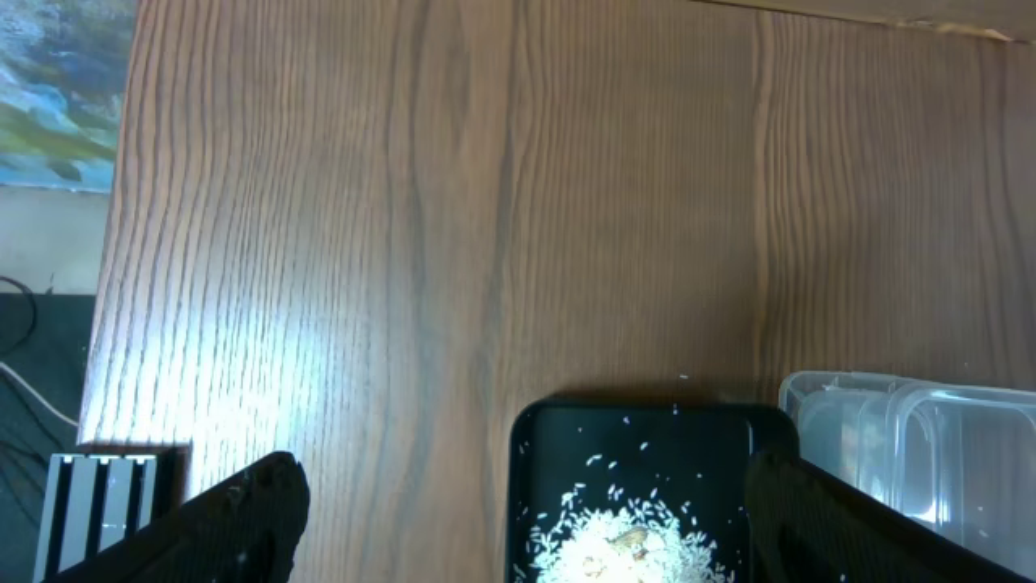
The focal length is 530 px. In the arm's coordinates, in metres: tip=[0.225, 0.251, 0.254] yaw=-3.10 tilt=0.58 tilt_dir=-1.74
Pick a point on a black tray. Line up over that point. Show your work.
Black tray: at (703, 439)
Going straight down, the gripper lands at: (464, 385)
Error right in the image ≈ 0.169 m
Error up in the image ≈ -0.037 m
Image right, in the arm's axes = (cos(yaw), sin(yaw)) = (cos(-3.10), sin(-3.10)) = (-0.999, -0.042)
Image up, in the arm's axes = (-sin(yaw), cos(yaw)) = (0.042, -0.999)
Move = error right * image right + error up * image up = 0.169 * (-0.999, -0.042) + (-0.037) * (0.042, -0.999) = (-0.170, 0.030) m
Target = tip + move = (0.225, 0.251) + (-0.170, 0.030) = (0.055, 0.281) m
Distance to move = sqrt((-0.170)^2 + 0.030^2) = 0.173 m
Lined up to begin with (within 0.02 m)? 0.173 >= 0.02, so no
